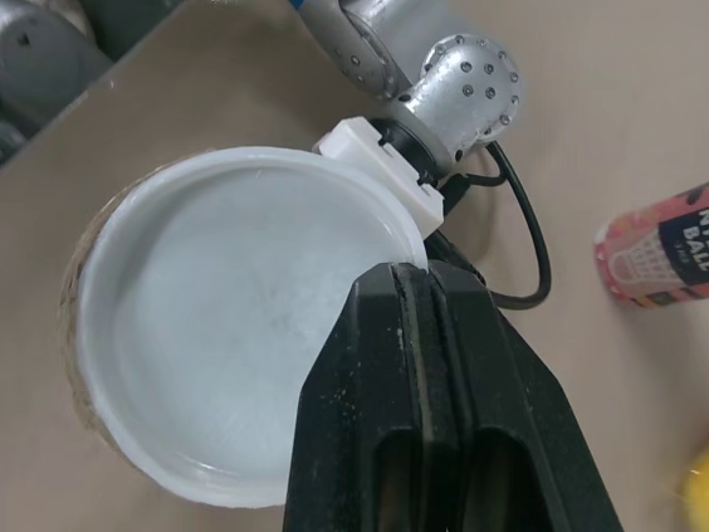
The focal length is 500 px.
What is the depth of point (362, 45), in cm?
22.9
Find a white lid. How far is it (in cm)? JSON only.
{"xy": [220, 271], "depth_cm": 10.3}
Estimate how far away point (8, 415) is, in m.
0.194
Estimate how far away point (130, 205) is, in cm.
9.3
